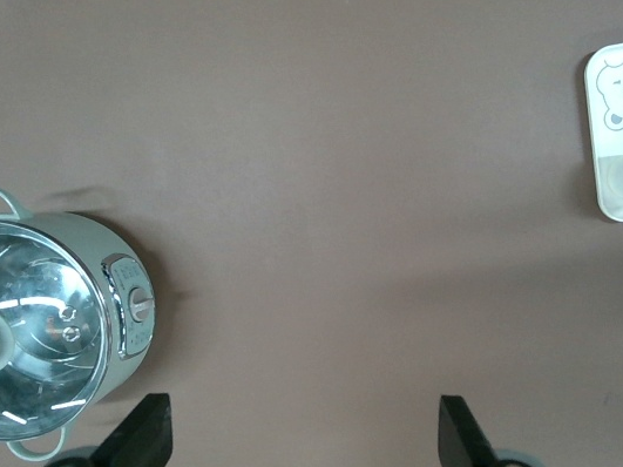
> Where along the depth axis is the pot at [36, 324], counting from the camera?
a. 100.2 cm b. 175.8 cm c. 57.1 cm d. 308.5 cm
c.
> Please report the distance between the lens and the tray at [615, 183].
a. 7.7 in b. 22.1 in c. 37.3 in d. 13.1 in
b.
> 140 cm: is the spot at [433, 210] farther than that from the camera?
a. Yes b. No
b.
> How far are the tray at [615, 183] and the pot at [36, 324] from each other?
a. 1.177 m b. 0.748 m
b.
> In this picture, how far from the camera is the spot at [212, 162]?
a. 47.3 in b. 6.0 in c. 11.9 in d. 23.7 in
d.
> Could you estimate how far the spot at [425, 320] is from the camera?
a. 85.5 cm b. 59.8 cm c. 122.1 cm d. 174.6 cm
b.
